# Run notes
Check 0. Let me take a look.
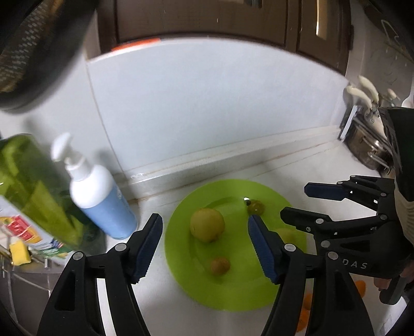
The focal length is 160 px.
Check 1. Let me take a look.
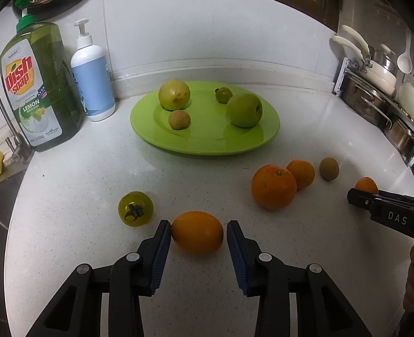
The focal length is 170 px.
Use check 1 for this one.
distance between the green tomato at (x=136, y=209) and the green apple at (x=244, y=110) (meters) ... 0.168
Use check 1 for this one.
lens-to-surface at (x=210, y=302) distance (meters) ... 0.096
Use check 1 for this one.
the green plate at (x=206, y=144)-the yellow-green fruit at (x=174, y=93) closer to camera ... green plate
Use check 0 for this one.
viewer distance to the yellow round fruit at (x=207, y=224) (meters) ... 0.200
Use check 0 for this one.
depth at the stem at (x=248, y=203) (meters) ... 0.249
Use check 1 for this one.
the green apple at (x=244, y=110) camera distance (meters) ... 0.206
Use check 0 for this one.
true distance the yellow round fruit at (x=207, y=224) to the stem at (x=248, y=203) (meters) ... 0.086
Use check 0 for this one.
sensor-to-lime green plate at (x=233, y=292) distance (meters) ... 0.165
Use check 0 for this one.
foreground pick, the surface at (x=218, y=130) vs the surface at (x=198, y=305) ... surface at (x=198, y=305)
